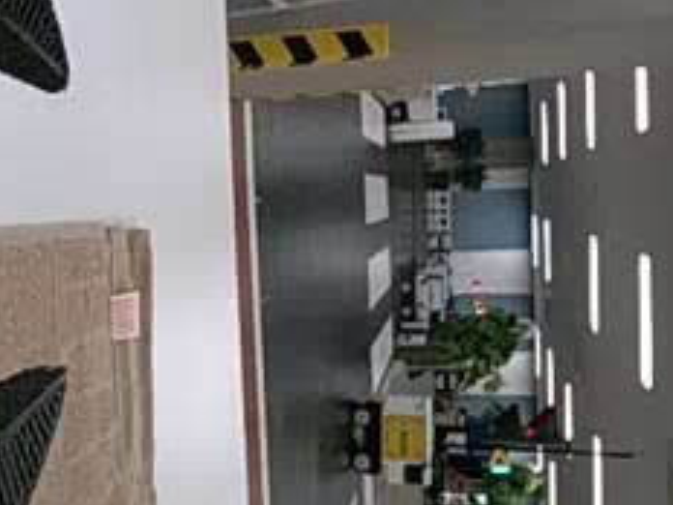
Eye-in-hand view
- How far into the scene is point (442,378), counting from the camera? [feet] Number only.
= 29.8
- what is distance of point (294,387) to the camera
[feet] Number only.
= 12.6
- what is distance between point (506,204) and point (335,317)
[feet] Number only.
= 18.8
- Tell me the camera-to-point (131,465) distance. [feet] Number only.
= 1.3
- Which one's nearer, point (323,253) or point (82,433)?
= point (82,433)
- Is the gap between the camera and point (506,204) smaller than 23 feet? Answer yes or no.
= No
